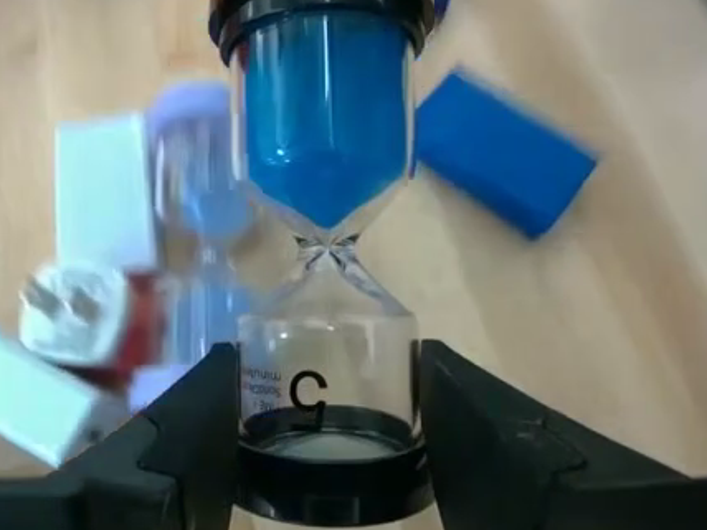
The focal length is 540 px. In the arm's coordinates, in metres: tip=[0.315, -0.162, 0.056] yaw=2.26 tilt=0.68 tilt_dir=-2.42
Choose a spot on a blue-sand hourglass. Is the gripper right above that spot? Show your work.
Blue-sand hourglass: pixel (326, 165)
Going straight down, the gripper lands at: (330, 364)
Error right in the image ≈ -0.001 m
Error up in the image ≈ 0.029 m
Image right, in the arm's axes = (cos(yaw), sin(yaw)) = (cos(2.26), sin(2.26)) = (-0.636, 0.772)
Image up, in the arm's axes = (-sin(yaw), cos(yaw)) = (-0.772, -0.636)
Move = error right × image right + error up × image up = -0.001 × (-0.636, 0.772) + 0.029 × (-0.772, -0.636) = (-0.022, -0.019) m
Target = tip + move = (0.315, -0.162) + (-0.022, -0.019) = (0.293, -0.181) m
Length of the move = √((-0.022)² + (-0.019)²) = 0.029 m
Lined up (within 0.02 m)? 0.029 ≥ 0.02, so no
